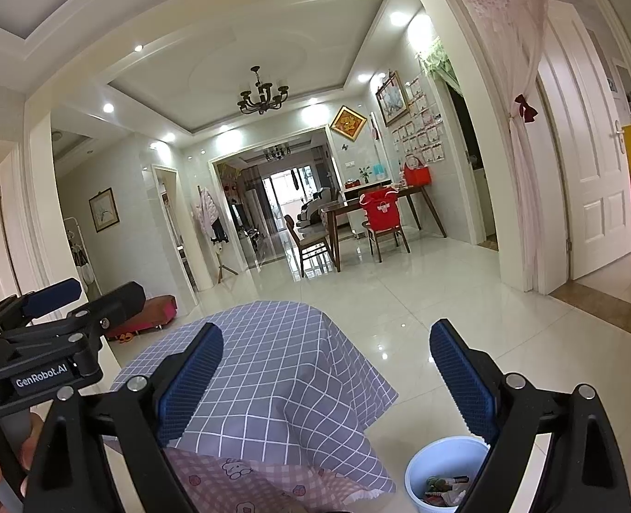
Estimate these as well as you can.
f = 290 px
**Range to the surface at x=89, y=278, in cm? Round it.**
Approximately 297 centimeters.

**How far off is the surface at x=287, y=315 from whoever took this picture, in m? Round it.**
Depth: 0.65 meters.

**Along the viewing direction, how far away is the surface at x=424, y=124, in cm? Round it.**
The camera is 280 centimeters from the surface at x=424, y=124.

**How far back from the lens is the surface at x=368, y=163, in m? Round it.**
4.63 meters from the camera.

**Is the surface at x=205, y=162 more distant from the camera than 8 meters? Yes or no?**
No.

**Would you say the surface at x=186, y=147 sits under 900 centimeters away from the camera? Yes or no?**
Yes.

